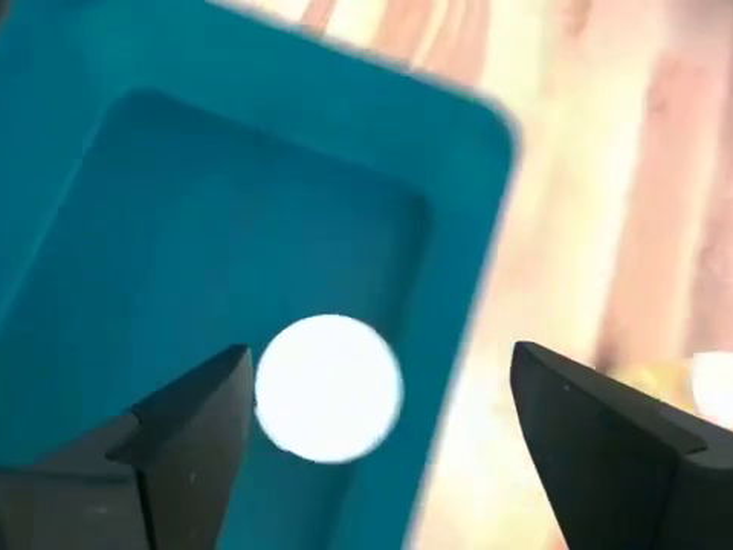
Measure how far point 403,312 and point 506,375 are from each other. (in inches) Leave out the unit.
2.2
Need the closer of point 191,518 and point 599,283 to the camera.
point 191,518
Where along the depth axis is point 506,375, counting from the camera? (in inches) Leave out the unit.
9.3
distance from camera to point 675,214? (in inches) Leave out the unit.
10.7
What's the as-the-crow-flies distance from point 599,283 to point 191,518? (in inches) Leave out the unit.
9.3
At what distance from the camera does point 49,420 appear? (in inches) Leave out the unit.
7.7
